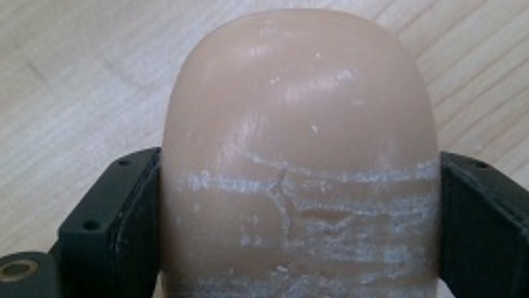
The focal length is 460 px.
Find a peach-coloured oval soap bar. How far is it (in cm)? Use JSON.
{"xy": [301, 171], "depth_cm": 7.4}
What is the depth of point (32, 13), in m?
0.125
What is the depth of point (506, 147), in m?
0.122
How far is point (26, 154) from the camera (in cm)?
12.9
